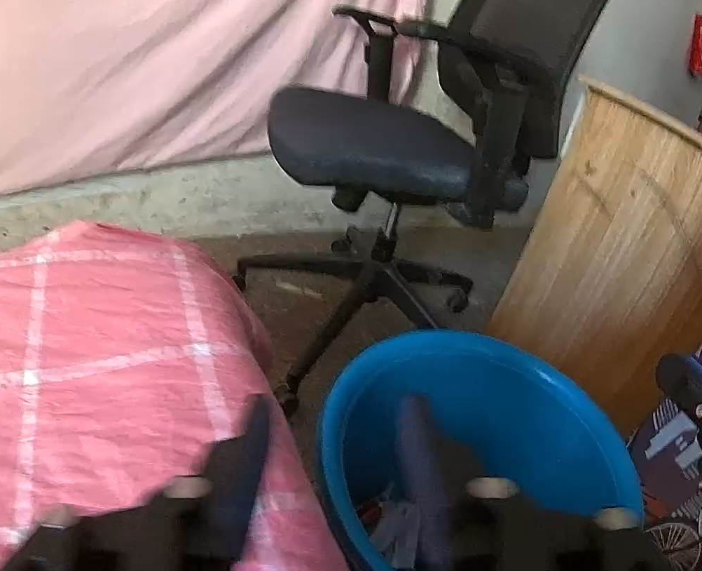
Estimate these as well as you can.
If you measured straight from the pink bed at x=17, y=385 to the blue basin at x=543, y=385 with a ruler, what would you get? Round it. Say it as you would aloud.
Forty-one centimetres

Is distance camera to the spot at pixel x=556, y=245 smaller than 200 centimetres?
Yes

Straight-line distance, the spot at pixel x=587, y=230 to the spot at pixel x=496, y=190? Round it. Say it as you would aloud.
Eighteen centimetres

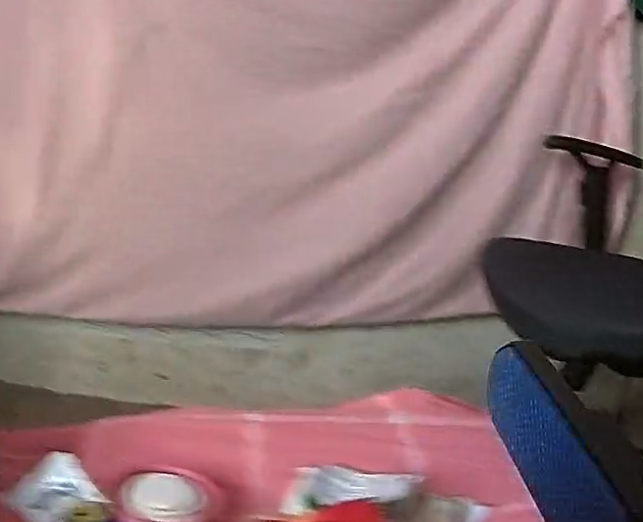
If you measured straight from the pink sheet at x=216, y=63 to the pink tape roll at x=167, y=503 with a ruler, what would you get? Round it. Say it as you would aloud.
Ninety-nine centimetres

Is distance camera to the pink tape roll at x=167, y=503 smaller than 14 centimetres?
No

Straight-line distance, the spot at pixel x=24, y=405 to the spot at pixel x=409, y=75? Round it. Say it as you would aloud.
One hundred eleven centimetres

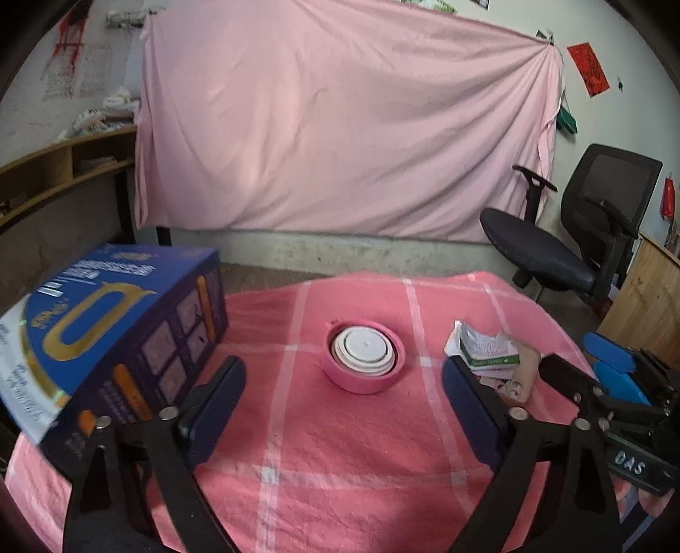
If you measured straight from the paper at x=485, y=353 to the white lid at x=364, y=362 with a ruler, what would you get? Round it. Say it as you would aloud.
Twelve centimetres

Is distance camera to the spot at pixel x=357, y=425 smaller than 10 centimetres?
No

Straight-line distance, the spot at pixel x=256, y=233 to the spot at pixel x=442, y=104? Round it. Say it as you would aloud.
Ninety-nine centimetres

